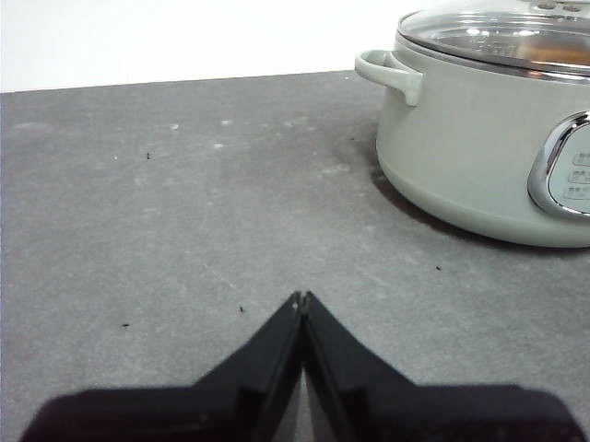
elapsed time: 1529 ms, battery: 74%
Query: How far does the camera sit from the pot at (471, 148)?
Result: ~0.29 meters
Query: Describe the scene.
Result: A pale green electric cooker with a glass lid sits on a grey, slightly marked surface. The dark gripper reaches in from the bottom of the picture, and the background behind the surface is plain white.
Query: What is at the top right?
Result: It is a pale green electric cooking pot with a glass lid.
Query: Checking: how far is the spot at pixel (406, 135) from the pot at (471, 148)?
Result: ~0.06 meters
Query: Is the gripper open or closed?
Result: It looks closed.
Query: Next, the distance between the spot at pixel (572, 381) and the spot at pixel (35, 157).
Result: ~0.51 meters
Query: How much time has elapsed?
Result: The elapsed time is 1529 ms.
